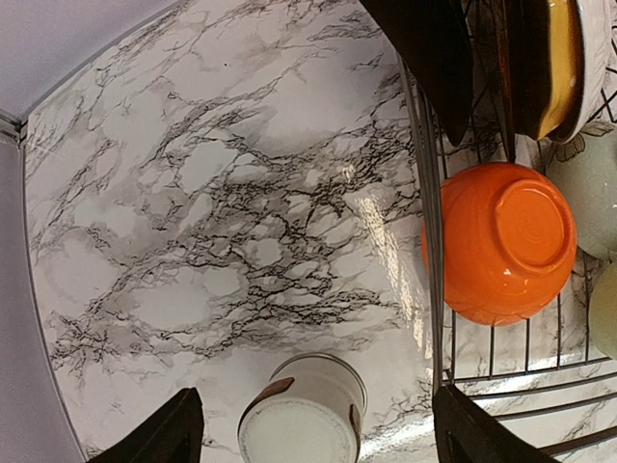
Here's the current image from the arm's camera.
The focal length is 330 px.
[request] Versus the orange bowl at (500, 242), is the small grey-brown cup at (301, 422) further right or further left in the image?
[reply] Left.
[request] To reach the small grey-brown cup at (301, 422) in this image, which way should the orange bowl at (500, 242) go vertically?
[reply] Down.
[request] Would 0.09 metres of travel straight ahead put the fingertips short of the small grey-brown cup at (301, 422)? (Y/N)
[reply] N.
